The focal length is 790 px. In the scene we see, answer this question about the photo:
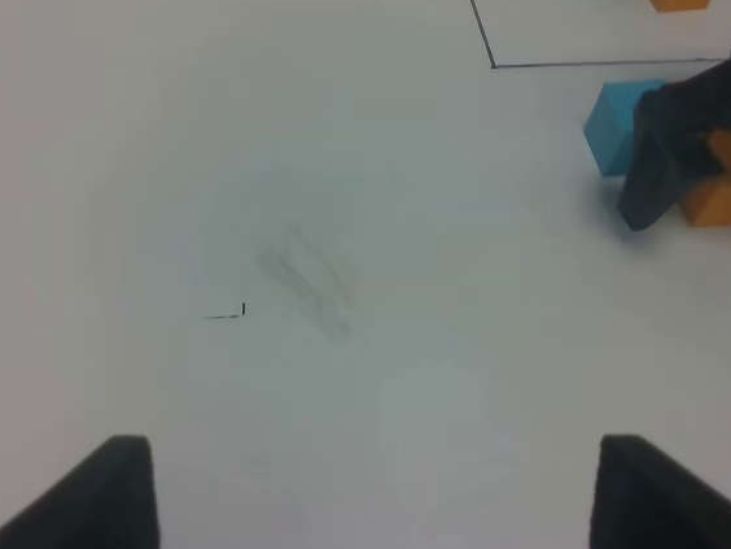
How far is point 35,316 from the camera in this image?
0.38 m

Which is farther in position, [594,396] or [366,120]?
[366,120]

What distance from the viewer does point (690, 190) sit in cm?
38.4

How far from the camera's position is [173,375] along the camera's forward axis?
0.37 metres

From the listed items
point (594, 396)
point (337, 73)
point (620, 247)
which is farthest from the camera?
point (337, 73)

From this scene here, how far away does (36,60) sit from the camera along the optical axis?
48.1 centimetres

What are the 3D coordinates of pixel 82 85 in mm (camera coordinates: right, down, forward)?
(-170, -114, 472)

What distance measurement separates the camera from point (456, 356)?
38.5 centimetres

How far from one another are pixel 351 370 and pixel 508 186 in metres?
0.15

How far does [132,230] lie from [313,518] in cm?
17.9

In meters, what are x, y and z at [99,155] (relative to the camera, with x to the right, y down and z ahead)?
(-0.150, -0.067, 0.442)

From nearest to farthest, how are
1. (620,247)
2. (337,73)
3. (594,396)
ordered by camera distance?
(594,396), (620,247), (337,73)

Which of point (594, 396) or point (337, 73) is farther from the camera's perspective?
point (337, 73)

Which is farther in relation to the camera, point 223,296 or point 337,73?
point 337,73

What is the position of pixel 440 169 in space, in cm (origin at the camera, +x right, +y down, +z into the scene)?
(4.3, -6.0, 45.2)

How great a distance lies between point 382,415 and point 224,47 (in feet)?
0.88

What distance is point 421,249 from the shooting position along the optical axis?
1.377 feet

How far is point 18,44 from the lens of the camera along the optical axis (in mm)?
488

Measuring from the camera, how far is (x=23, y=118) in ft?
1.49

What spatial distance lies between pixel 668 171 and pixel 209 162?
241mm

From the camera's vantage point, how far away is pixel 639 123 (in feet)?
1.28

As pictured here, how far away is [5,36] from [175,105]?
0.12 m

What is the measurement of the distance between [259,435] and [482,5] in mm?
339
